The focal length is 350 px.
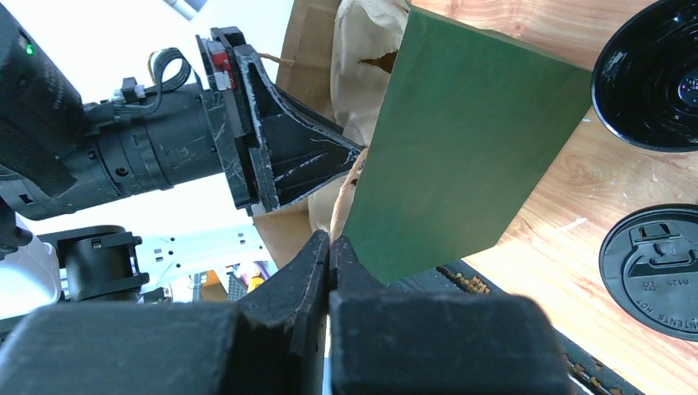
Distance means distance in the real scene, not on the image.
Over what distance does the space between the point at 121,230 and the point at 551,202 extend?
1.620 ft

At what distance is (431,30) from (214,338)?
178mm

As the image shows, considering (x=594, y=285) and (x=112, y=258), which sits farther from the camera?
(x=112, y=258)

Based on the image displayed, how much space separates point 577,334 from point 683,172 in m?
0.187

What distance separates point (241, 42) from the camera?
21.6 centimetres

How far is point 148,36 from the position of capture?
0.593m

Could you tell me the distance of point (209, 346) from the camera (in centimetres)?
3.3

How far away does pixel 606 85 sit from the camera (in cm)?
23.1

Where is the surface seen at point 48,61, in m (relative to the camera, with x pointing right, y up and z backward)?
(-0.119, 0.054, -0.141)

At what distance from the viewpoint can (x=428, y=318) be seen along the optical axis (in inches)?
1.30

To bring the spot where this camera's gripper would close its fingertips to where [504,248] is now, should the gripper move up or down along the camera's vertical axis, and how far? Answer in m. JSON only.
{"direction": "down", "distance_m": 0.045}

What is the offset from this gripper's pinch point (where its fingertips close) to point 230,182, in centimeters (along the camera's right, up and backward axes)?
(-6.1, 2.6, -5.7)

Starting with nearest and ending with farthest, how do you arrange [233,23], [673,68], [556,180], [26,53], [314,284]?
[314,284]
[26,53]
[673,68]
[556,180]
[233,23]

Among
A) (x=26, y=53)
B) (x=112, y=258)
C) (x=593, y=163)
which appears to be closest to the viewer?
(x=26, y=53)

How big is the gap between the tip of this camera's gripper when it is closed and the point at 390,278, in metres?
0.178

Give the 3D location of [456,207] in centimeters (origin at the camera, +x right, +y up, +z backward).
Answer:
(9.5, -1.1, -30.3)

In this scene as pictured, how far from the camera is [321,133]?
23.0cm

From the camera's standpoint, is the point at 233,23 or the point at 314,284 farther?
the point at 233,23

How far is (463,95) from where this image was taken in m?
0.218

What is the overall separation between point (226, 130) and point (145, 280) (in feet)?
1.048

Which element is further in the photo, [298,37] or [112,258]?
[112,258]

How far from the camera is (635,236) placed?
0.238 metres

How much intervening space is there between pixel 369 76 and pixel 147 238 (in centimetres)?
34.6

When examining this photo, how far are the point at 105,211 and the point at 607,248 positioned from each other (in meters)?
0.786

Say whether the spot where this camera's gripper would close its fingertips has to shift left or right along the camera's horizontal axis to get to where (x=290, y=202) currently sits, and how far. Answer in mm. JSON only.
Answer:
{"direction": "left", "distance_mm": 30}

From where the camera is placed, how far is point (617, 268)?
250 millimetres

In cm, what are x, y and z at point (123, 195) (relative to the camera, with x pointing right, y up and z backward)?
(-12.6, 0.0, -19.9)
